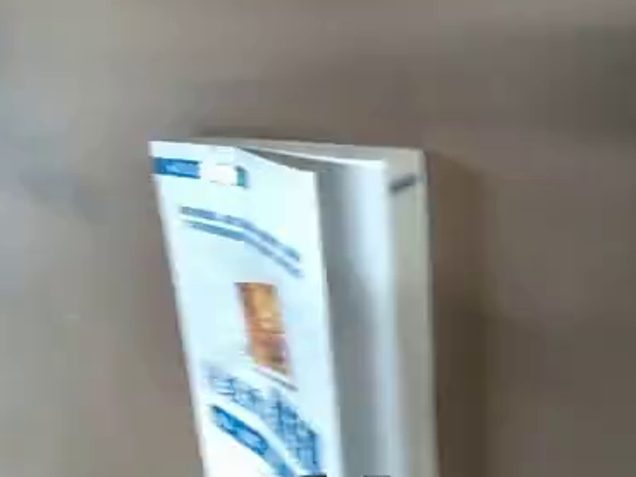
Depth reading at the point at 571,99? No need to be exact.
roughly 21 cm
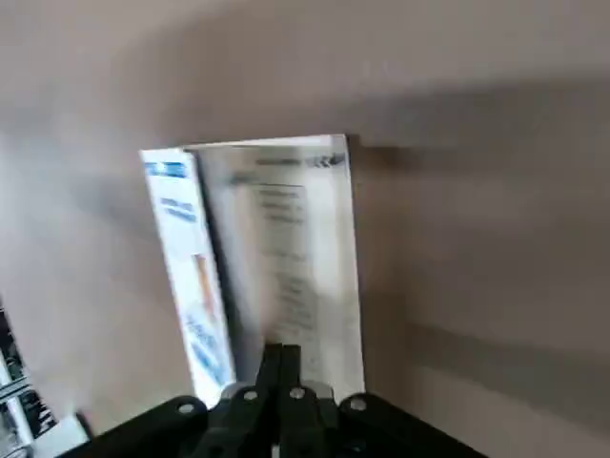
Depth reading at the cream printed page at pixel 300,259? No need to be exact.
roughly 18 cm
